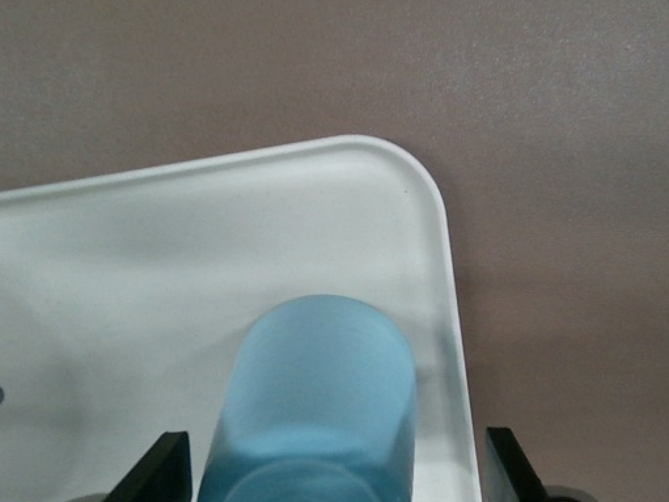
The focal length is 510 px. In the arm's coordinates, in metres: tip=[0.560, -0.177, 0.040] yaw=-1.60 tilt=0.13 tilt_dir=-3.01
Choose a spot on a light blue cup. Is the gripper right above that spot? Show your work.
Light blue cup: pixel (322, 439)
Spot straight below the gripper: (340, 440)
Gap right in the image ≈ -0.002 m
Gap up in the image ≈ 0.025 m
Image right, in the arm's axes = (cos(yaw), sin(yaw)) = (cos(-1.60), sin(-1.60)) = (-0.029, -1.000)
Image up, in the arm's axes = (-sin(yaw), cos(yaw)) = (1.000, -0.029)
Move = gap right × image right + gap up × image up = -0.002 × (-0.029, -1.000) + 0.025 × (1.000, -0.029) = (0.025, 0.001) m
Target = tip + move = (0.560, -0.177) + (0.025, 0.001) = (0.585, -0.176) m
Length of the move = √(0.025² + 0.001²) = 0.025 m
Lined up (within 0.02 m)? 0.025 ≥ 0.02, so no
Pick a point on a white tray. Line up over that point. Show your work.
White tray: pixel (145, 256)
Spot straight below the gripper: (340, 440)
Gap right in the image ≈ -0.076 m
Gap up in the image ≈ 0.053 m
Image right, in the arm's axes = (cos(yaw), sin(yaw)) = (cos(-1.60), sin(-1.60)) = (-0.029, -1.000)
Image up, in the arm's axes = (-sin(yaw), cos(yaw)) = (1.000, -0.029)
Move = gap right × image right + gap up × image up = -0.076 × (-0.029, -1.000) + 0.053 × (1.000, -0.029) = (0.055, 0.074) m
Target = tip + move = (0.560, -0.177) + (0.055, 0.074) = (0.615, -0.103) m
Length of the move = √(0.055² + 0.074²) = 0.092 m
Lined up already (within 0.02 m)? 0.092 ≥ 0.02, so no
